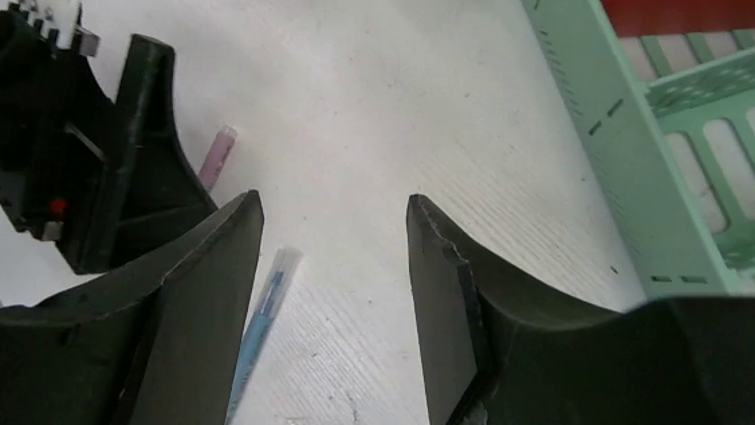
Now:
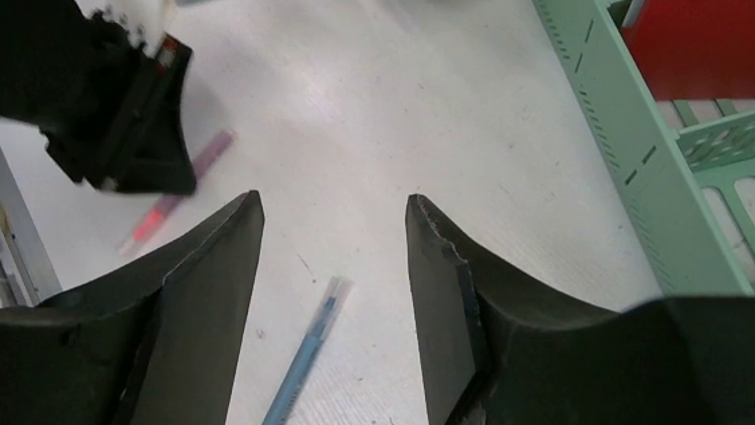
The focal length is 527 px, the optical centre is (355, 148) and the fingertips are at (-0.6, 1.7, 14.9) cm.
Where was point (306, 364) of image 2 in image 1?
[257, 343]
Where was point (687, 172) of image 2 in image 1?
[656, 131]
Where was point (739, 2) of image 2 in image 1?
out of view
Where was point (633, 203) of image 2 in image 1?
[597, 154]
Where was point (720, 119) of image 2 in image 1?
[694, 68]
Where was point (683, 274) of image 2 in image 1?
[649, 233]
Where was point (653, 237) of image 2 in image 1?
[617, 192]
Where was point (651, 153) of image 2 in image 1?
[617, 106]
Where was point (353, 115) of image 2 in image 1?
[292, 68]
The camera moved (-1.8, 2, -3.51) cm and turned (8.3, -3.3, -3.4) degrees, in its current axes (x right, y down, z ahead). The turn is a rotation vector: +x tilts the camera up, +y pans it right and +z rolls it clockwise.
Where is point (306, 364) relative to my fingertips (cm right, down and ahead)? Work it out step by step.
Same point in image 1: (257, 343)
Lens distortion: small
Without the rotation = (257, 343) rotated by (-8.3, 3.3, 3.4) degrees = (268, 427)
Parallax in y = 427 - 364 = 63 px
Pixels from centre = 427 - 148 = 279 px
Depth = (focal length × move down - pixels from centre × move ahead) / parallax = (527 × 2 - 279 × (-3.51)) / 63 = (1054 - (-979.29)) / 63 = 2033.29 / 63 = 32.3 cm
Right of the camera = (x - centre x) × depth / focal length = (306 - 355) × 32.3 / 527 = -3.0 cm
Down from the camera = (y - centre y) × depth / focal length = (364 - 148) × 32.3 / 527 = 13.2 cm
Offset = (right, down, depth) - fingertips = (-3.0, 13.2, 32.3) - (-0.6, 1.7, 14.9) = (-2.4, 11.5, 17.4) cm
Between the fingers? no
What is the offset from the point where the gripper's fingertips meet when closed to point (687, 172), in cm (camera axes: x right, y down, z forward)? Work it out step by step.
Same point in image 1: (656, 131)
Lens distortion: small
Without the rotation = (656, 131) rotated by (-8.3, 3.3, 3.4) degrees = (699, 228)
Parallax in y = 228 - 172 = 56 px
Pixels from centre = 228 - 148 = 80 px
Depth = (focal length × move down - pixels from centre × move ahead) / parallax = (527 × 2 - 80 × (-3.51)) / 56 = (1054 - (-280.8)) / 56 = 1334.8 / 56 = 23.8 cm
Right of the camera ≈ 15.2 cm
Down from the camera ≈ 1.1 cm
Offset = (right, down, depth) - fingertips = (15.2, 1.1, 23.8) - (-0.6, 1.7, 14.9) = (15.8, -0.6, 8.9) cm
Between the fingers? no
